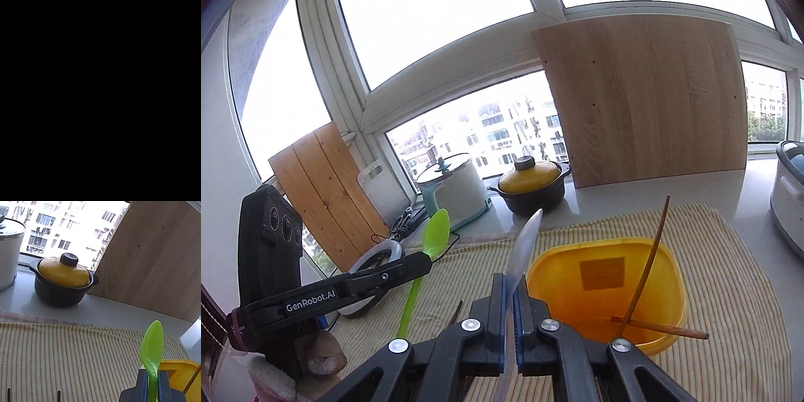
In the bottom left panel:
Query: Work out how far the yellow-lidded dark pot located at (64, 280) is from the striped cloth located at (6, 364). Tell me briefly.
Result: About 0.233 m.
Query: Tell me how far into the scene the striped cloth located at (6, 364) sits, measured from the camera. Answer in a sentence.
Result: I'd estimate 0.281 m.
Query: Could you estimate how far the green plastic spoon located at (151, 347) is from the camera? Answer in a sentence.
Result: The green plastic spoon located at (151, 347) sits about 0.123 m away.
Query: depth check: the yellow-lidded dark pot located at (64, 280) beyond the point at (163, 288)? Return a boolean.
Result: False
